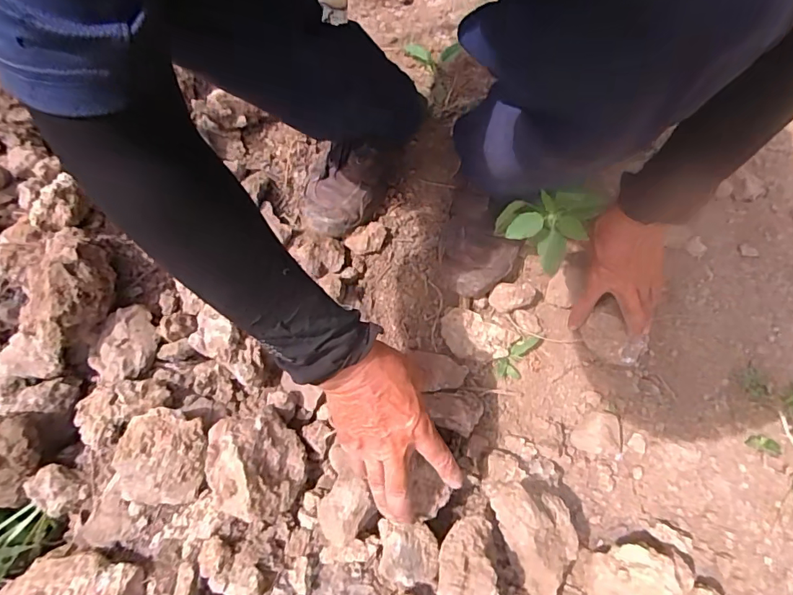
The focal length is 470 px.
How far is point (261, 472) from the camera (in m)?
0.43
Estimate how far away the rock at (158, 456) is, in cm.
47.1
